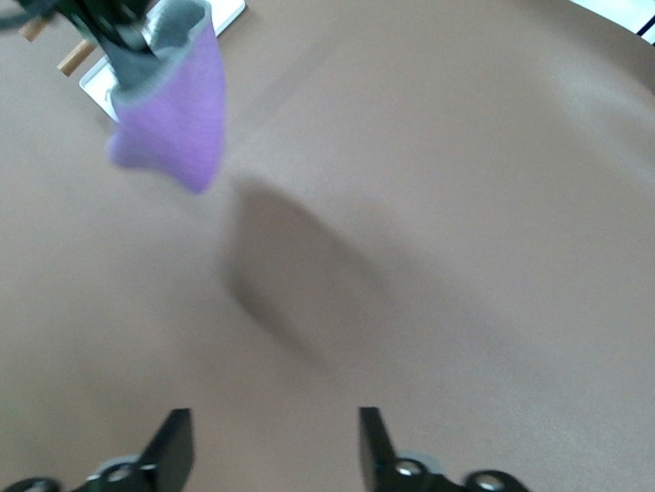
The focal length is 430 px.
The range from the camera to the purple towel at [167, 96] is 32.1 centimetres.
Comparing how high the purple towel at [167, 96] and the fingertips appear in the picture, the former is higher.
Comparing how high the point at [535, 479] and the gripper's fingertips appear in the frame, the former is lower.
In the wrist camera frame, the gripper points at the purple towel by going up.
